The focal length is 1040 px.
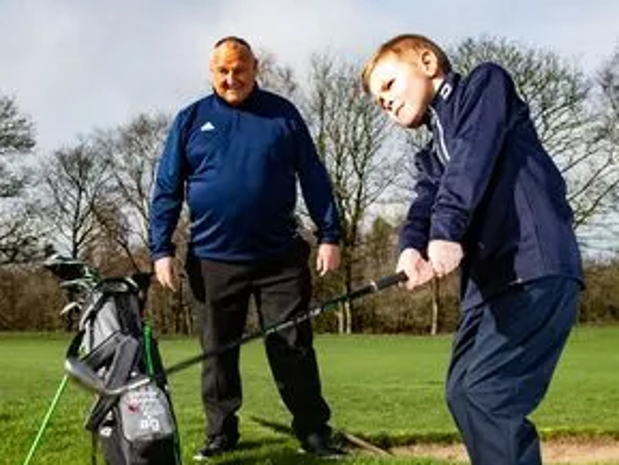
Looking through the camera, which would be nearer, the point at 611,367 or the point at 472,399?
the point at 472,399

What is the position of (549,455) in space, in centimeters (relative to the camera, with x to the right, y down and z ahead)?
(164, 152, 699)

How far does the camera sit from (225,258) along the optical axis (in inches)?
249

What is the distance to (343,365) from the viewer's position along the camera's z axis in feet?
63.1

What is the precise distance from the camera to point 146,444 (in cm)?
498

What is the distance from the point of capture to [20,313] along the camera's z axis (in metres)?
60.0

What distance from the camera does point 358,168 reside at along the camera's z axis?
1979 inches

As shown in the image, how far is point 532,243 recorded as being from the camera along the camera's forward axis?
3701mm

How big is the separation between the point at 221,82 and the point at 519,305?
3.16 meters

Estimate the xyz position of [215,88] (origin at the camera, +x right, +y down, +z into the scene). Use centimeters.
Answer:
(-58, -88, 641)

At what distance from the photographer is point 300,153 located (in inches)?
259

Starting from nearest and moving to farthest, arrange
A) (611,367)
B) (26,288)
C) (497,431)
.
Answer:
(497,431) < (611,367) < (26,288)

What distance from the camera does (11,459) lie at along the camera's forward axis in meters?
5.94

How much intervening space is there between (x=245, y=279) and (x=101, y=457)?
1330 mm

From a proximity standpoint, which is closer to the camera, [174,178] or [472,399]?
[472,399]

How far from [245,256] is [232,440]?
112cm

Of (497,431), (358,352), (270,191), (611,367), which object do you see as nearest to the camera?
(497,431)

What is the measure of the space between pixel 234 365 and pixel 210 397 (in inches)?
9.5

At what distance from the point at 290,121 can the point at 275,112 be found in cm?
11

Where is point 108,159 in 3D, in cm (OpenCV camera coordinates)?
(-1138, -413, 5928)

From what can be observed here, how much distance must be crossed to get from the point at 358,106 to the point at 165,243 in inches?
1724

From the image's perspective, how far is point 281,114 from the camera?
649cm

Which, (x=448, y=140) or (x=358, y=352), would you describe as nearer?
(x=448, y=140)
